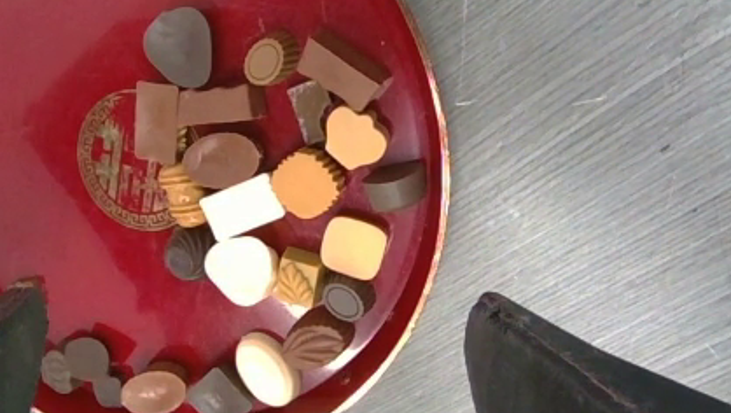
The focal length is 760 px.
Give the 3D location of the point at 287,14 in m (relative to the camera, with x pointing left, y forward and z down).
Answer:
(0.034, 0.325, -0.082)

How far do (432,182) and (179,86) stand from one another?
0.385 feet

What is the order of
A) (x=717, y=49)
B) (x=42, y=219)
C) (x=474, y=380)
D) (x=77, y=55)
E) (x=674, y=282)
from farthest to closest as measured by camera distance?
(x=42, y=219) → (x=77, y=55) → (x=674, y=282) → (x=717, y=49) → (x=474, y=380)

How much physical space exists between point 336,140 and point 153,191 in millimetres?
103

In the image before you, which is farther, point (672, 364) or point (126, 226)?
point (126, 226)

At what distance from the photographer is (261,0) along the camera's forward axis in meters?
0.326

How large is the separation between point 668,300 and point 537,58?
0.113m

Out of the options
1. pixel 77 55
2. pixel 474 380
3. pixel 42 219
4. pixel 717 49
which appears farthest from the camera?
pixel 42 219

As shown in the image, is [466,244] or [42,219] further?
[42,219]

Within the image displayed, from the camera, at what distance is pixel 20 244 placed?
1.285ft

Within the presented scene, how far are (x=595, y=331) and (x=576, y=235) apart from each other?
0.044 meters

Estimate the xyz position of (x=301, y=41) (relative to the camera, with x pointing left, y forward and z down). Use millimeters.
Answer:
(28, 327, -71)

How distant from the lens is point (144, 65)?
34.8cm

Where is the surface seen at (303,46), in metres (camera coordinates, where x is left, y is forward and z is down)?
(0.028, 0.327, -0.069)

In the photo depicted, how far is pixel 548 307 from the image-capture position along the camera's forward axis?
0.339 meters

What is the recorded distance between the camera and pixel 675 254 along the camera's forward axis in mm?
322

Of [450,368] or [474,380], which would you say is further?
[450,368]

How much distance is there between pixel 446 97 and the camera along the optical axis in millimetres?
324

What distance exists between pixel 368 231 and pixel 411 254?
22 mm

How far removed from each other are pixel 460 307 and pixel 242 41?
15.4cm

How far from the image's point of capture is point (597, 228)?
1.069 ft

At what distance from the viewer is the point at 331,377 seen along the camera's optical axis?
14.30 inches

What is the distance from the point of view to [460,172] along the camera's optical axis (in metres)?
0.332
